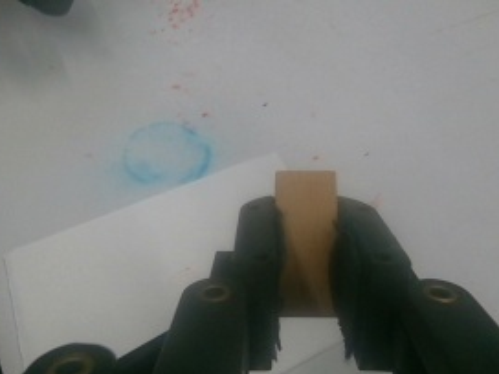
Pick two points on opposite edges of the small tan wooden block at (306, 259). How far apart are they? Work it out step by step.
True size ~ 3.6 cm
Edges: (306, 171), (306, 316)
Size in pixels = 316 - 171 = 145 px
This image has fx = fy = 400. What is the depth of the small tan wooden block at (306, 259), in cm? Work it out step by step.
Depth = focal length * true size / size in pixels = 400 * 3.6 / 145 = 9.9 cm
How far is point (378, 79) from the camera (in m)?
0.276
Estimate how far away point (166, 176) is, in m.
0.217
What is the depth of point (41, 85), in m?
0.238
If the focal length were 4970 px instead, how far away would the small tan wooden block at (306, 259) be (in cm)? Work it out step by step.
Depth = focal length * true size / size in pixels = 4970 * 3.6 / 145 = 123.4 cm
